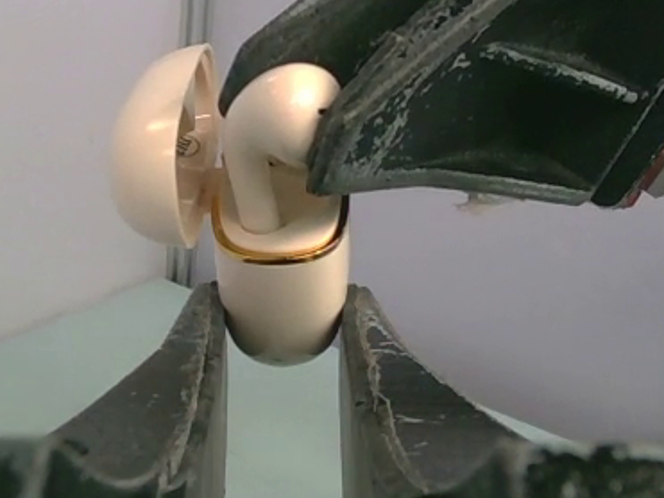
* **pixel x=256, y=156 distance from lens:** 5 inches
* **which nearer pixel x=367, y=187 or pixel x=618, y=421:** pixel x=367, y=187
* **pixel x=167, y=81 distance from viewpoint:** 5 inches
